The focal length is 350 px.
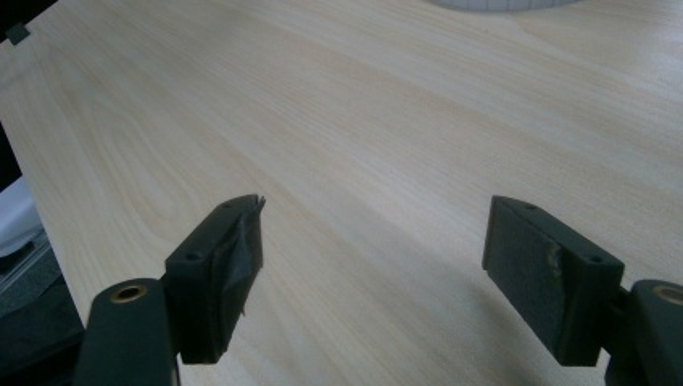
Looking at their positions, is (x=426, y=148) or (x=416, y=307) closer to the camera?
(x=416, y=307)

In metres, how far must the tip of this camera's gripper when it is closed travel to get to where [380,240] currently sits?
0.034

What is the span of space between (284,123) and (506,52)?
117mm

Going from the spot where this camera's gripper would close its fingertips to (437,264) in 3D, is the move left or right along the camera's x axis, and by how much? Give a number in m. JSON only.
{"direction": "right", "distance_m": 0.027}

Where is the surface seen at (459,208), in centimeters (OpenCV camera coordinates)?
(4.7, 0.6, 13.9)

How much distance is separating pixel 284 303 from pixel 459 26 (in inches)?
6.50

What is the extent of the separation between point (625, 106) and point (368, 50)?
12.4cm

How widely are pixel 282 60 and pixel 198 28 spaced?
9.9cm

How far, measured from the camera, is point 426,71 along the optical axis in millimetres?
178

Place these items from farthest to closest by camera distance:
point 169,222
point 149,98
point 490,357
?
point 149,98 > point 169,222 > point 490,357

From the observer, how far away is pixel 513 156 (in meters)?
0.143

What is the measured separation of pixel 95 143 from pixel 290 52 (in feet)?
0.482

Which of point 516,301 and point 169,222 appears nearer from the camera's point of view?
point 516,301

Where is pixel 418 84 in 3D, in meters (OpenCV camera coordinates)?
(0.039, -0.055, 0.176)

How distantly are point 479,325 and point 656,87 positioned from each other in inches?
4.68

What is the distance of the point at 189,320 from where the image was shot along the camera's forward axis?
0.068 meters

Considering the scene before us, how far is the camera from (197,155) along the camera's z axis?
0.656 feet

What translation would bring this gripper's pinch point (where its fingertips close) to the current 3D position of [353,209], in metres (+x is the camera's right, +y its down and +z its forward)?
(-0.003, 0.001, 0.041)

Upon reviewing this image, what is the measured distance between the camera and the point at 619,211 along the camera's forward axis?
0.121 m

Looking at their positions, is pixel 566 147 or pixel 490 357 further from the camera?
pixel 566 147

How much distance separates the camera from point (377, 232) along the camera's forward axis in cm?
14.5

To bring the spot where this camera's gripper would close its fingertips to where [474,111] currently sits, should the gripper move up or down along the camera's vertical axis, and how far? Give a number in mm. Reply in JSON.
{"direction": "up", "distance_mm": 43}

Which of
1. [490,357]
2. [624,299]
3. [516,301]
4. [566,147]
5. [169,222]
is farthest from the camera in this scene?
[169,222]

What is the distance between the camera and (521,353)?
0.111 m

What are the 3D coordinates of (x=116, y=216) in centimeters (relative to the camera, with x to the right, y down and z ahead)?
(-12.7, 1.3, 19.6)

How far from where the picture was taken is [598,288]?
0.214ft

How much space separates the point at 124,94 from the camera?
10.03 inches
